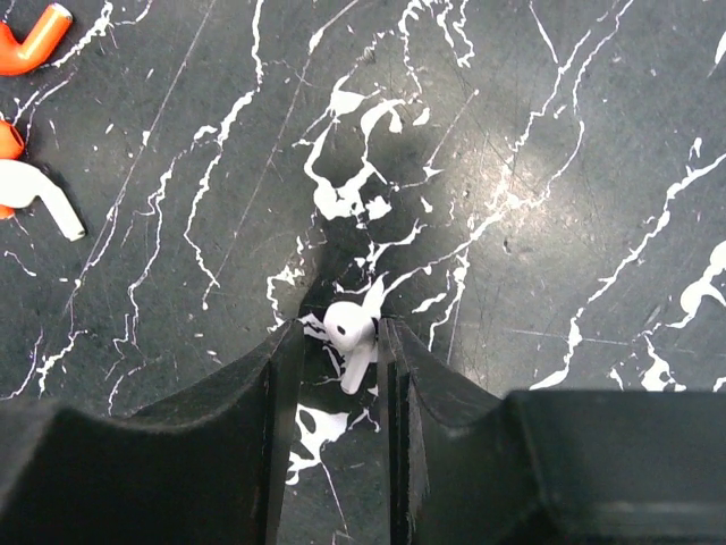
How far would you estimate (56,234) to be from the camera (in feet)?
0.510

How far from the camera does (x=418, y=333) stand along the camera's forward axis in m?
0.152

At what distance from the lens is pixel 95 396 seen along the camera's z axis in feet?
0.559

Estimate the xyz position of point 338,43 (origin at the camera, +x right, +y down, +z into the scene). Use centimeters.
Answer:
(-0.8, -7.0, 13.3)

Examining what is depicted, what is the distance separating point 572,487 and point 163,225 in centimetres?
15.0

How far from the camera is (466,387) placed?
0.281ft

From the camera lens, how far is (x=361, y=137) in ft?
0.455

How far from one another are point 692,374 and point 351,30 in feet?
0.511

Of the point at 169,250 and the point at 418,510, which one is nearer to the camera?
the point at 418,510

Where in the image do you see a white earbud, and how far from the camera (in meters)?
(352, 329), 0.150 meters

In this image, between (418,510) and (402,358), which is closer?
(418,510)

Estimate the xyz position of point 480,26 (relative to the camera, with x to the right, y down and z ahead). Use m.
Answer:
(0.034, -0.072, 0.128)

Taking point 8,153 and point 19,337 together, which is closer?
point 8,153

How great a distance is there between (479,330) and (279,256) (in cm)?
7.2

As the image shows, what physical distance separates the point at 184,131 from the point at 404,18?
3.01 inches

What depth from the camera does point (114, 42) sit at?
138mm

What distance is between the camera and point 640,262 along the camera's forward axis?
0.140 metres

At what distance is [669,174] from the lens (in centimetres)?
13.3
